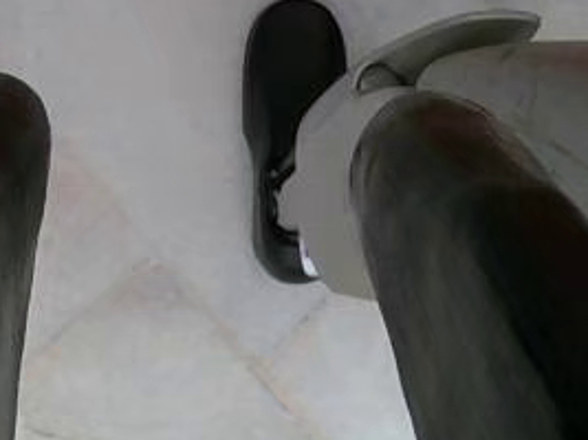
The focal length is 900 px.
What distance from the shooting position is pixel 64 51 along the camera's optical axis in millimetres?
612

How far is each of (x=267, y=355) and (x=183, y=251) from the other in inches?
3.83

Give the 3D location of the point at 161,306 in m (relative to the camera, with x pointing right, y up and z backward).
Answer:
(-0.097, -0.063, -0.661)

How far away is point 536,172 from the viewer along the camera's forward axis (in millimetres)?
86

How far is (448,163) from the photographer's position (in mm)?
89

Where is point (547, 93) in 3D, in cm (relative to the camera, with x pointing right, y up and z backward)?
(5.5, 2.9, -20.9)

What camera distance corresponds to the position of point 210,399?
0.679 m

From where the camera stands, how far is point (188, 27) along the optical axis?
61.8 centimetres

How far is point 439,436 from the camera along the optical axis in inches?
3.45

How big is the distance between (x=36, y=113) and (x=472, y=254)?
0.046m

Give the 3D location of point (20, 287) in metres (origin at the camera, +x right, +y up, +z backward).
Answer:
(-0.027, -0.007, -0.087)

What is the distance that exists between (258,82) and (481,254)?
0.546 meters

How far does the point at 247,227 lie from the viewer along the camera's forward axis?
25.76 inches

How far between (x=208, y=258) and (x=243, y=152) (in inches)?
3.19

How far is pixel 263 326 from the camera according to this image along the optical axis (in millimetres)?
671

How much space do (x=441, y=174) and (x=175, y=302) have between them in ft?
1.921

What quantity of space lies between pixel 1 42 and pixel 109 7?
0.268 ft

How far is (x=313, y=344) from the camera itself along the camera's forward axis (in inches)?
26.64
